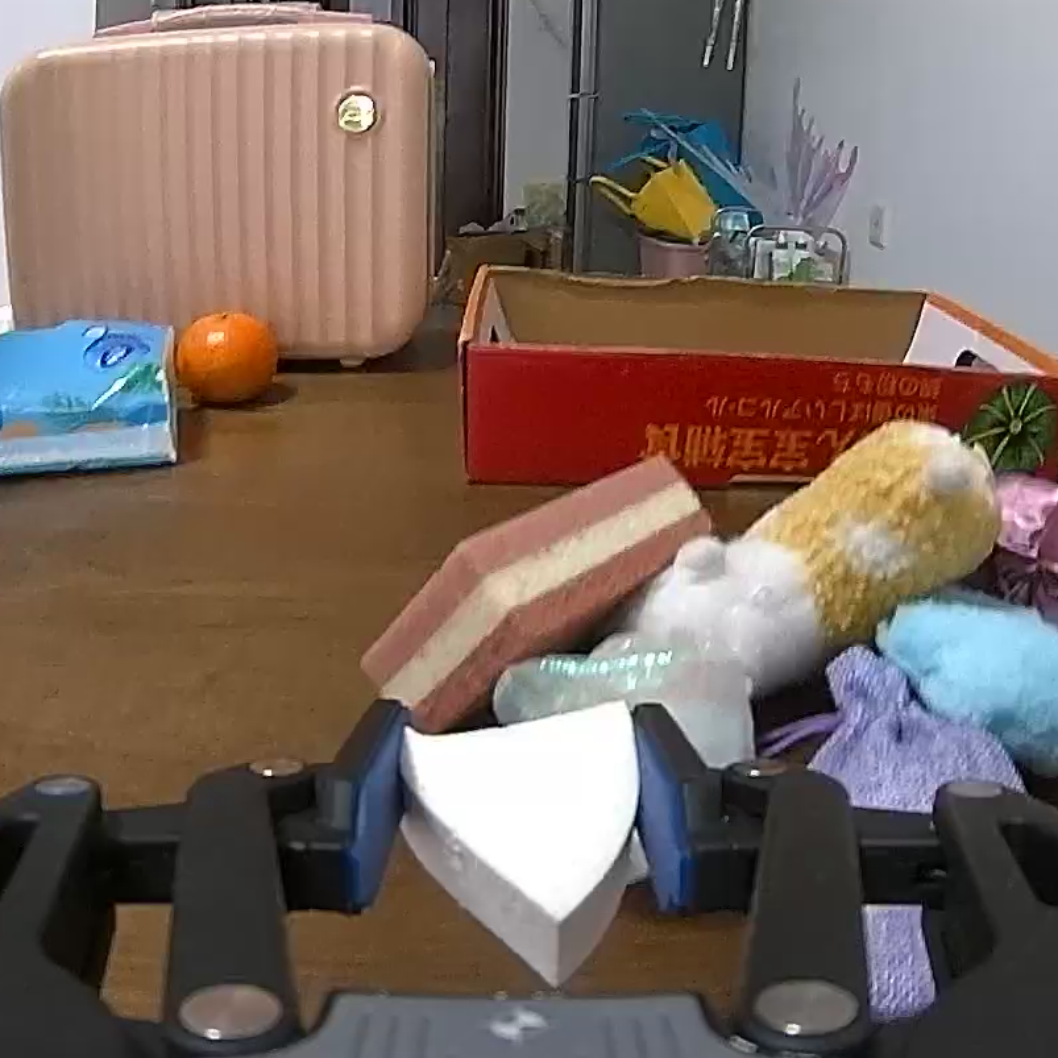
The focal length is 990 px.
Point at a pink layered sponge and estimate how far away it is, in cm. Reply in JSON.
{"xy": [532, 581], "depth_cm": 26.0}
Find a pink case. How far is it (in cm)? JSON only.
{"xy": [189, 165], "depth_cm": 60.7}
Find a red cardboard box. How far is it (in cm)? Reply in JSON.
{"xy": [584, 373], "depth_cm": 46.6}
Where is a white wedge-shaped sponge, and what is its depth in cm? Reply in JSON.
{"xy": [518, 820], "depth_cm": 12.7}
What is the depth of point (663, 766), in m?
0.12
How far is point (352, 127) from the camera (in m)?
0.61
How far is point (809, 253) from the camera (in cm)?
208.7
